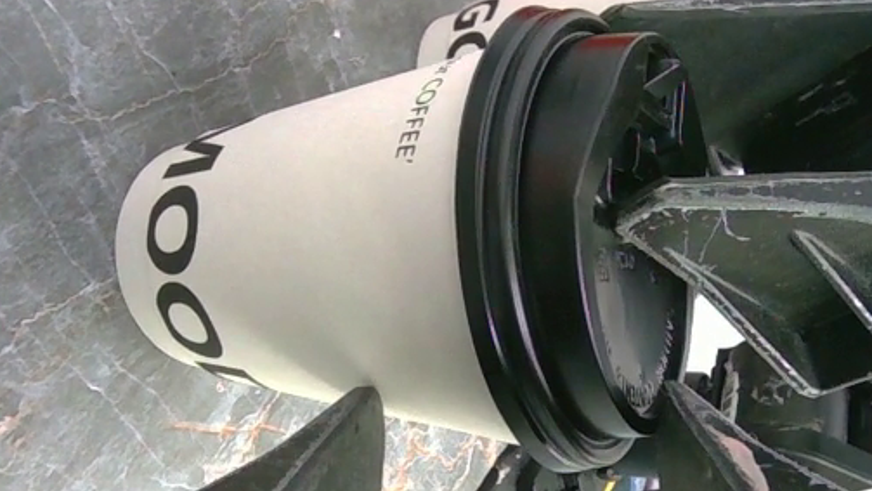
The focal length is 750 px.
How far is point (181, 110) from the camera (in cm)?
19.1
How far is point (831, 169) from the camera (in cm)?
20.3
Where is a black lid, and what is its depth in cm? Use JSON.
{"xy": [578, 132], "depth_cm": 11.6}
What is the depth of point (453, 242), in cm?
11.6
